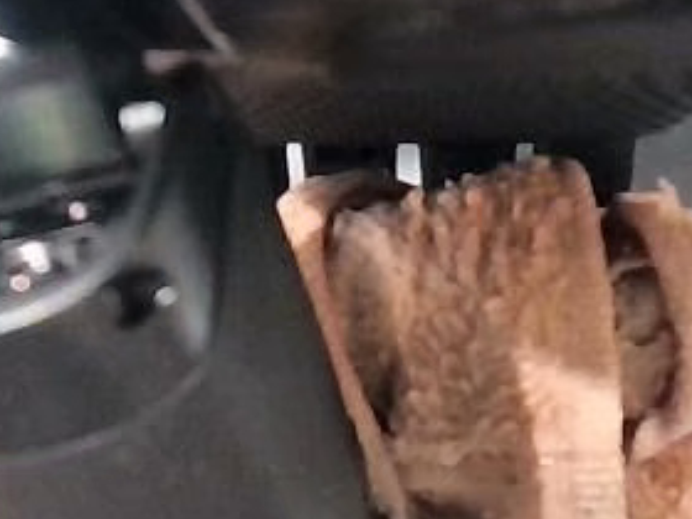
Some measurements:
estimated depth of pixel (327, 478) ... 8.6 centimeters
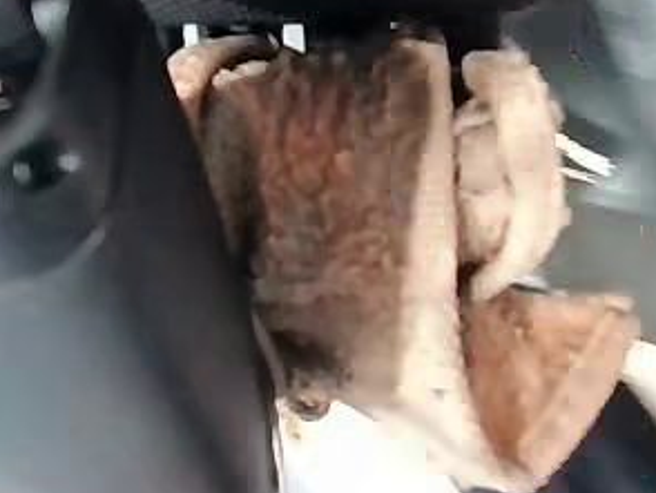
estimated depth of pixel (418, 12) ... 8.1 centimeters
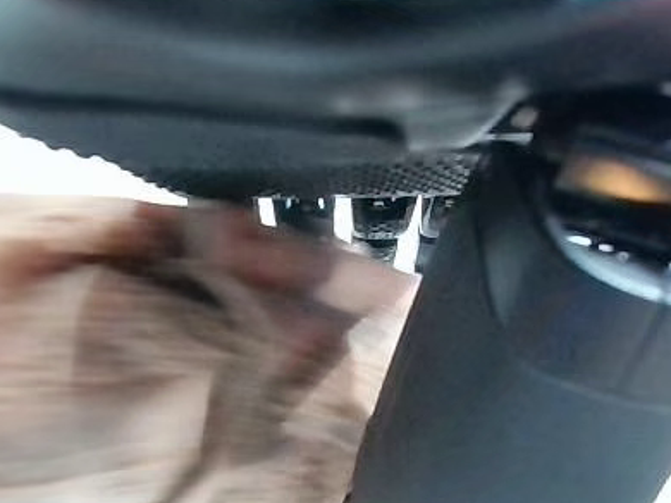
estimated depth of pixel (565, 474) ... 6.0 centimeters
